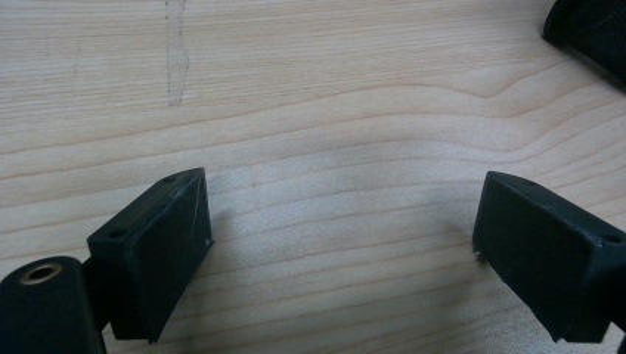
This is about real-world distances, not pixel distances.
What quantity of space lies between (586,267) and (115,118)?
159 millimetres

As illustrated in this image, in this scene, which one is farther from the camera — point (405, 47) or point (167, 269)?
point (405, 47)

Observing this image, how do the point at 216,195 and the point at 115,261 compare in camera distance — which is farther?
the point at 216,195

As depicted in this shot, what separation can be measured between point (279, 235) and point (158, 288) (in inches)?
2.10

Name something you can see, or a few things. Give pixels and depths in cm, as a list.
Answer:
- pencil case (589,28): 15.5 cm

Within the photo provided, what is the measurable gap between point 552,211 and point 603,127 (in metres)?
0.117

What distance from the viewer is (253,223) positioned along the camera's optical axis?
119mm

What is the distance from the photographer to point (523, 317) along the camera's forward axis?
11.3cm

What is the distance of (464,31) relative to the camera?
166mm

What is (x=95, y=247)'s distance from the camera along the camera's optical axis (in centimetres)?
6.0

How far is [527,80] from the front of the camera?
0.513 feet

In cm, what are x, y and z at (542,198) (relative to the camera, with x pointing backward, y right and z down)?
(-7.7, 5.6, 0.5)

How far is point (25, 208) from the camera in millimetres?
116

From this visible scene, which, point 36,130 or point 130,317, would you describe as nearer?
point 130,317

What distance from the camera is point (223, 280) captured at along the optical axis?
4.37 inches

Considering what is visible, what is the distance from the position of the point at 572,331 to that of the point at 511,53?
0.467 feet

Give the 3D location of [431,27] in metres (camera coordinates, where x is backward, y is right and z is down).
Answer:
(-0.165, 0.062, -0.078)

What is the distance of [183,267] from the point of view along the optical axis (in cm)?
8.0
